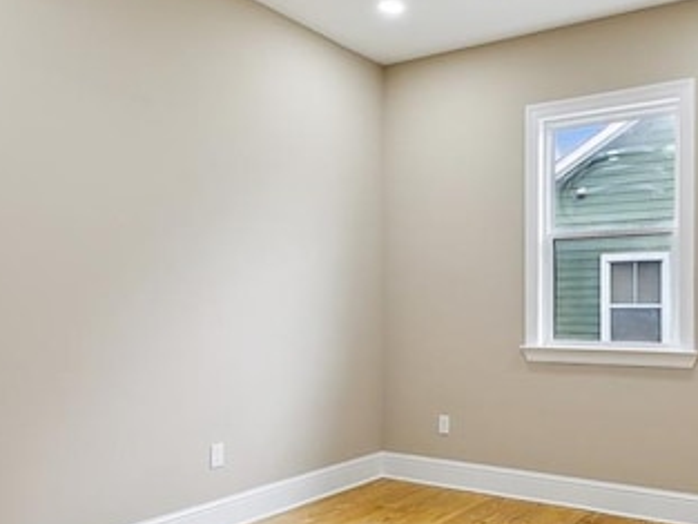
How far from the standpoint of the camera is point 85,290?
3.15 meters

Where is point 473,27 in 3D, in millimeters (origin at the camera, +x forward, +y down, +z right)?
(4101, -1372, 767)

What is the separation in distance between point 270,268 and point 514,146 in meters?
1.65

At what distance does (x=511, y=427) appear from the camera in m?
3.98

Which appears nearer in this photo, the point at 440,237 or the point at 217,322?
the point at 217,322

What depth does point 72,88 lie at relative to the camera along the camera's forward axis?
3189 millimetres

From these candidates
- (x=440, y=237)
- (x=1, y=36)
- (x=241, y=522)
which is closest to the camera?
(x=1, y=36)

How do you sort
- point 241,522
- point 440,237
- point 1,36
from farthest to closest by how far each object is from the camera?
point 440,237 → point 241,522 → point 1,36

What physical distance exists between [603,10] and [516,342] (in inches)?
76.9

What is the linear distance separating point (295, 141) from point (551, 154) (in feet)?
5.05

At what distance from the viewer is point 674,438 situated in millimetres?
3324

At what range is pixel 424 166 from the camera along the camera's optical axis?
4562 millimetres

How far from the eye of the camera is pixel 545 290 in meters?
4.00

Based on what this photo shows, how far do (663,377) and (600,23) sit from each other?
2.06 m

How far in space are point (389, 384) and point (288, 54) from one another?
2.16 m

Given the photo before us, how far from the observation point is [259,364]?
387 cm

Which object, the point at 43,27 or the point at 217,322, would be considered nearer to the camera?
the point at 43,27

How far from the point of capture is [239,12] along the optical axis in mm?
3918

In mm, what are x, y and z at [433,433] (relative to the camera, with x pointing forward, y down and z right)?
(4346, 1151, 573)

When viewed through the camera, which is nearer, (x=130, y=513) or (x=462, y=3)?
(x=130, y=513)

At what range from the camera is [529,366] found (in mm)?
3949

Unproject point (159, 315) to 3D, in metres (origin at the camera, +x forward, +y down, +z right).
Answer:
(3.41, 0.28, -0.88)

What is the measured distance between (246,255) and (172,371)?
77 centimetres
